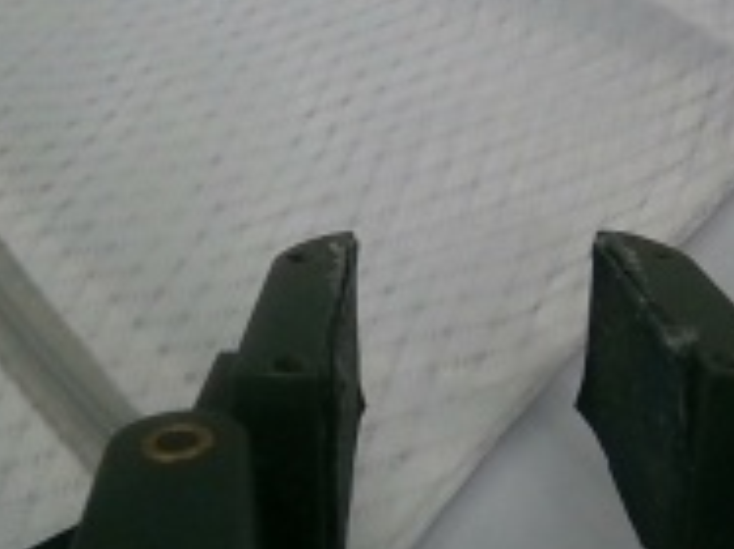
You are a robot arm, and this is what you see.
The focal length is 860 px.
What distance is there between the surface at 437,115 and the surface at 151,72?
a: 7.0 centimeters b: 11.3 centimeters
a
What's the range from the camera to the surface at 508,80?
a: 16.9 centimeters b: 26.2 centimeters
a
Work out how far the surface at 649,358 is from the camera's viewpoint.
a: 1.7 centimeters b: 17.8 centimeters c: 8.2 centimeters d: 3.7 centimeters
c
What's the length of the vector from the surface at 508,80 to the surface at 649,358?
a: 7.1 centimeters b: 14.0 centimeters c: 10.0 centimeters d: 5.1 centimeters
c
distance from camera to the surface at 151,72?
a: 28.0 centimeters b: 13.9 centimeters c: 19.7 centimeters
c
